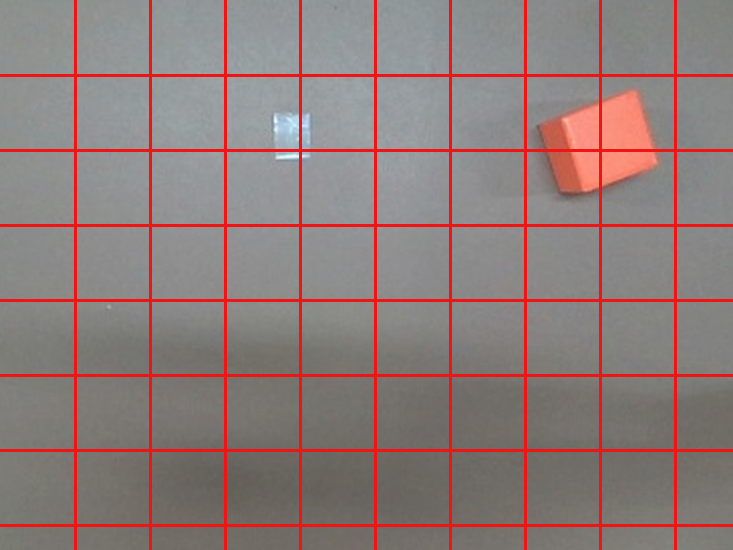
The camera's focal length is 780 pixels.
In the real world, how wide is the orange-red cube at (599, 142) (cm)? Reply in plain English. The orange-red cube at (599, 142) is approximately 6.2 cm in width.
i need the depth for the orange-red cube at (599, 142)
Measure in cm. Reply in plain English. The orange-red cube at (599, 142) has a depth from the camera of 48.2 cm.
